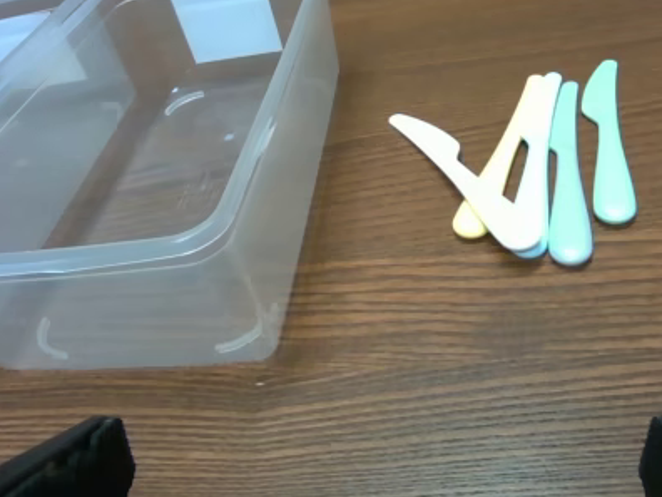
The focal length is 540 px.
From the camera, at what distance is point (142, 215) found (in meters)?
0.390

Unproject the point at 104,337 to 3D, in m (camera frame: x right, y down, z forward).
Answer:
(-0.105, 0.041, 0.265)

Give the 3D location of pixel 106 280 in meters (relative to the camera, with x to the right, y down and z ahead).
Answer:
(-0.088, 0.012, 0.223)

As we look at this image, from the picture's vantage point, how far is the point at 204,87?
496 mm

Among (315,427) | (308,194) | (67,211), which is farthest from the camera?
(67,211)

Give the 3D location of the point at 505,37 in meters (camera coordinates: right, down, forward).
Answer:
(0.149, -0.179, 0.446)

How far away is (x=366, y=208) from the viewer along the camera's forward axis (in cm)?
34.0

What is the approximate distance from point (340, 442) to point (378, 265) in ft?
0.337

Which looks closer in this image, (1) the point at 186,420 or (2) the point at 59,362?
(1) the point at 186,420

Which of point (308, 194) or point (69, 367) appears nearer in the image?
point (69, 367)

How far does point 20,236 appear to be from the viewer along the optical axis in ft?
1.167

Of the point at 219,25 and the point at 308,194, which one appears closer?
the point at 308,194

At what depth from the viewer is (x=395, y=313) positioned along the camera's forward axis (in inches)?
10.99

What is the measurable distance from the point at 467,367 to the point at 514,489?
57 millimetres

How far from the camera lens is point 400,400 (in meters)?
0.245

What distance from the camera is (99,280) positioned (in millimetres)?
223

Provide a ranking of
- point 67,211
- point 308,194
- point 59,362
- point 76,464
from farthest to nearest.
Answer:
point 67,211 → point 308,194 → point 59,362 → point 76,464

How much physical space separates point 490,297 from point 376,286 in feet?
0.200

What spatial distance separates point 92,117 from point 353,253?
25.0 centimetres

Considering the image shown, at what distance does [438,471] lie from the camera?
0.220 meters

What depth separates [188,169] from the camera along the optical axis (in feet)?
1.364

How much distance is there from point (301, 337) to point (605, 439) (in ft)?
0.489

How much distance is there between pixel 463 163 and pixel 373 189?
2.42 inches
